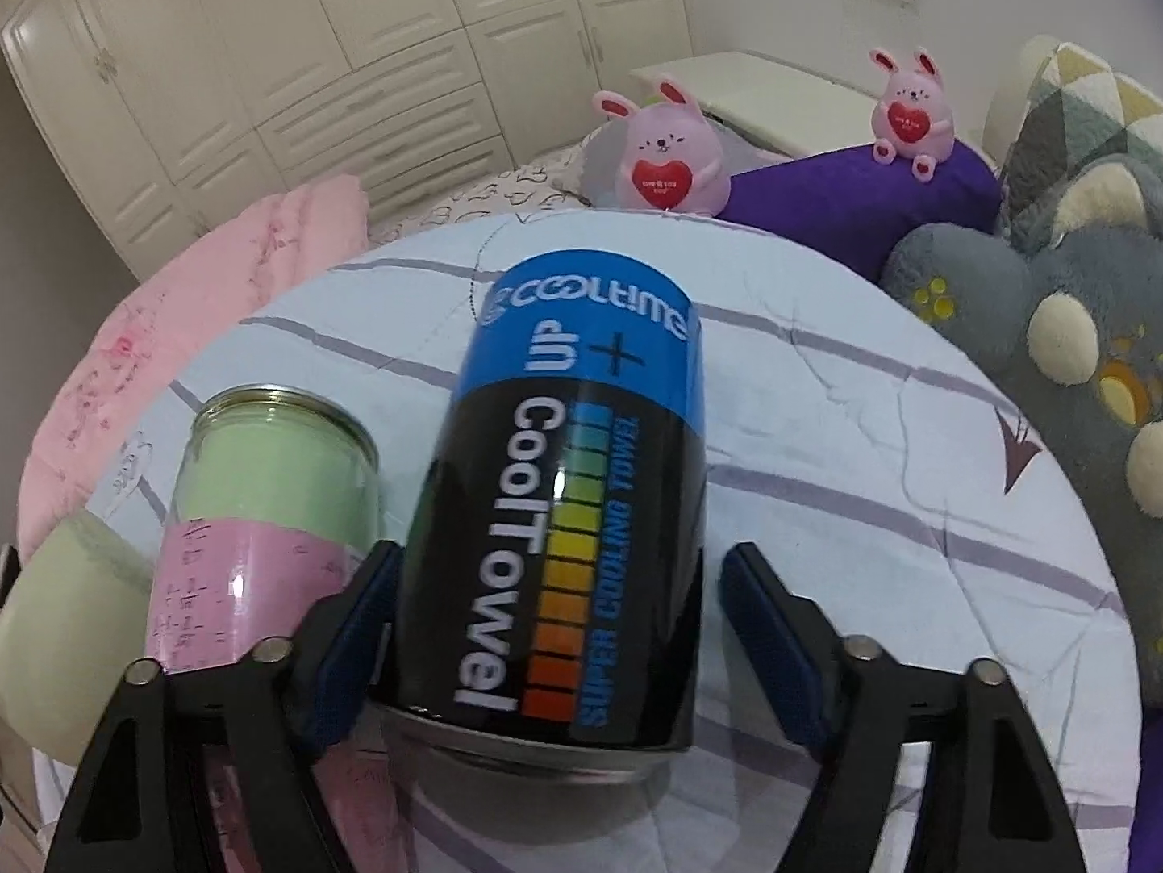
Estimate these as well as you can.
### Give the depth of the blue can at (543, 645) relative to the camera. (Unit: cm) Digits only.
6.9

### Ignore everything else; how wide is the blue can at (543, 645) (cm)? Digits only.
5.4

